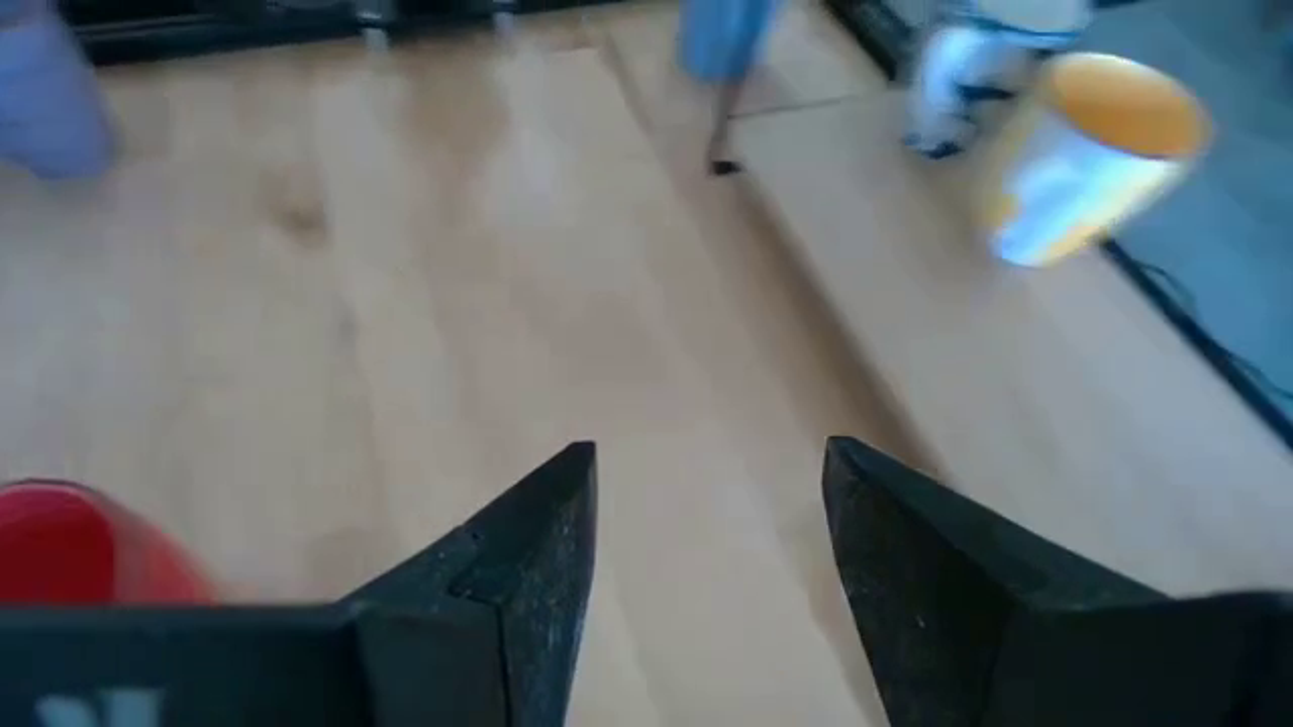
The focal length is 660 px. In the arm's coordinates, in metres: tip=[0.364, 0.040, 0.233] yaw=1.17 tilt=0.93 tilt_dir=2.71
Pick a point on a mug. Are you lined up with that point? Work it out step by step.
Mug: pixel (1106, 132)
Where the gripper would land if lowered vertically: (641, 679)
Offset right in the image ≈ 0.251 m
Offset up in the image ≈ 0.265 m
Image right, in the arm's axes = (cos(yaw), sin(yaw)) = (cos(1.17), sin(1.17)) = (0.390, 0.921)
Image up, in the arm's axes = (-sin(yaw), cos(yaw)) = (-0.921, 0.390)
Move = offset right · image right + offset up · image up = 0.251 · (0.390, 0.921) + 0.265 · (-0.921, 0.390) = (-0.146, 0.335) m
Goal = tip + move = (0.364, 0.040) + (-0.146, 0.335) = (0.218, 0.375) m
Distance to move = √((-0.146)² + 0.335²) = 0.365 m
Lined up (within 0.02 m)? 0.365 ≥ 0.02, so no
